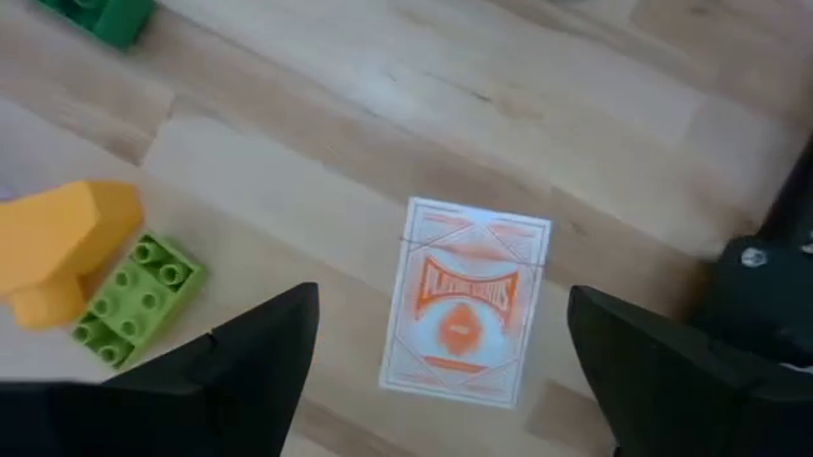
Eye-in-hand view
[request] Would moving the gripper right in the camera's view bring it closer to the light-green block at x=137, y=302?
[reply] No.
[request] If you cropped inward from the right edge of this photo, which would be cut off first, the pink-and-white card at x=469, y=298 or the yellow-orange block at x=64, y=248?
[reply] The pink-and-white card.
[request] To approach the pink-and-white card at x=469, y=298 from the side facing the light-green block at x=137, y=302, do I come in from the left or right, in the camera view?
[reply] Left.
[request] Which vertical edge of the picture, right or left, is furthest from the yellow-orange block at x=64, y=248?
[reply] Right.
